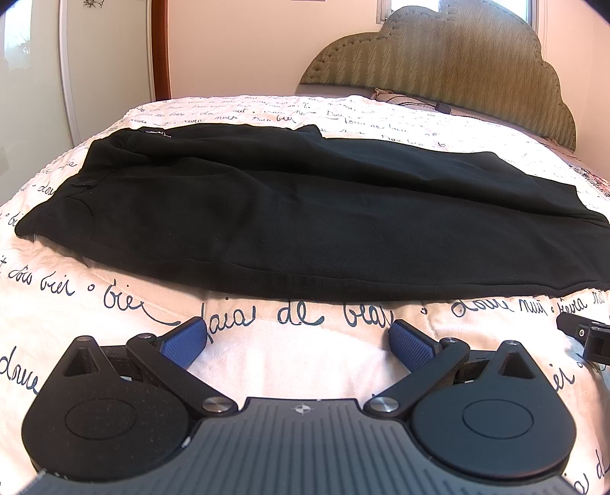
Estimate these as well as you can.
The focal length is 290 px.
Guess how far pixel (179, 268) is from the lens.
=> about 158 mm
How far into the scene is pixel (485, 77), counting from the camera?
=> about 1153 mm
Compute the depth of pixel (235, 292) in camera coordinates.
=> about 150 mm
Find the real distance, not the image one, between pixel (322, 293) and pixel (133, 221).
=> about 153 mm
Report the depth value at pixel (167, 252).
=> about 167 mm
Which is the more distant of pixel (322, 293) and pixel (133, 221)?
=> pixel (133, 221)
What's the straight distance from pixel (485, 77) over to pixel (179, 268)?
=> about 1862 mm
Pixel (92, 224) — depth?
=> about 187 mm
